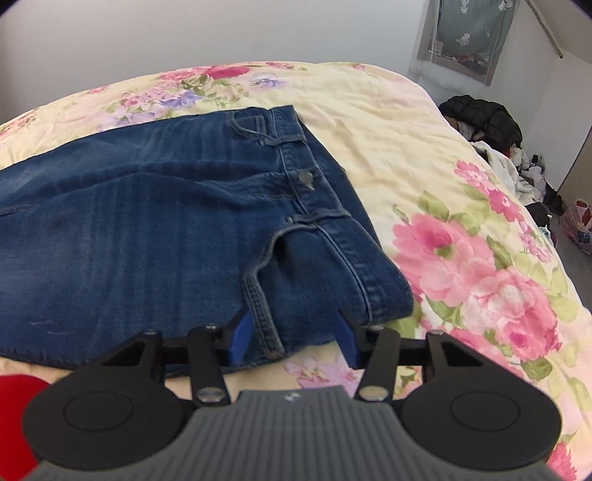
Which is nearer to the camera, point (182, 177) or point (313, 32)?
point (182, 177)

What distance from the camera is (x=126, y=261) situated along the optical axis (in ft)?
0.605

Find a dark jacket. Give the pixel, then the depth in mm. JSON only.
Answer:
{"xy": [484, 118], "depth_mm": 1403}

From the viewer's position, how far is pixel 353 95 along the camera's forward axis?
0.501m

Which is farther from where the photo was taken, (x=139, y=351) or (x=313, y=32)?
(x=313, y=32)

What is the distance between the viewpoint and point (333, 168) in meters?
0.300

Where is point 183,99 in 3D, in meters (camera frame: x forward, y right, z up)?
(0.468, -0.223, 0.302)

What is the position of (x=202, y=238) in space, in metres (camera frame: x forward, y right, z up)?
(0.205, -0.071, 0.008)

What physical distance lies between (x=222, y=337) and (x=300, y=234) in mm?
130

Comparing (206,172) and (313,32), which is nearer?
(206,172)

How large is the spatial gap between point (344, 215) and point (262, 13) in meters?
1.708

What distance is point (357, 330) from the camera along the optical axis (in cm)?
9.9

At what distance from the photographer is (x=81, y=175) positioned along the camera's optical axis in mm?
272

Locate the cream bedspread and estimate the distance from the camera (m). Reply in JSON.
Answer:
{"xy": [425, 148], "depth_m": 0.373}

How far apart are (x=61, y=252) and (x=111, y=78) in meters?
1.959

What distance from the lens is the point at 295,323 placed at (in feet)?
0.553

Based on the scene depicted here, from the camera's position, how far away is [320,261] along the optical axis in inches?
7.68

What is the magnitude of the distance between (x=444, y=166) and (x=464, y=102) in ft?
6.016

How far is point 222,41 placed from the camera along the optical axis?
51.57 inches
